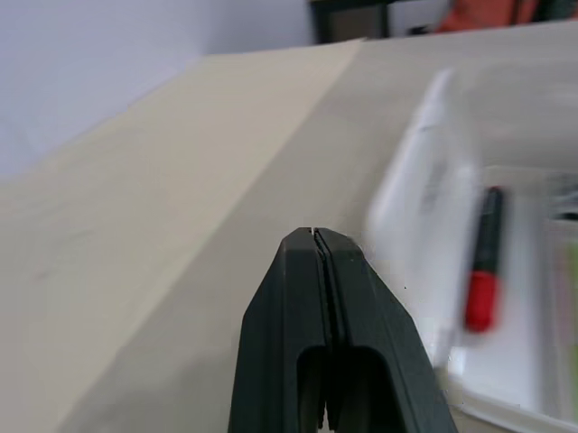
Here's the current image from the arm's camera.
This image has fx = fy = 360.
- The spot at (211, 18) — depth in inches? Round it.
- about 32 inches
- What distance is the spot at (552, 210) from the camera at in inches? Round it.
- about 9 inches
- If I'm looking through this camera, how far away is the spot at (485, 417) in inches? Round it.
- about 6 inches
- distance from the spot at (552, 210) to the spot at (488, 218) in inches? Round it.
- about 2 inches
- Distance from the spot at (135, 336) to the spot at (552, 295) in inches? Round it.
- about 10 inches
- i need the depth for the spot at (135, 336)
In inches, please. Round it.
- about 10 inches
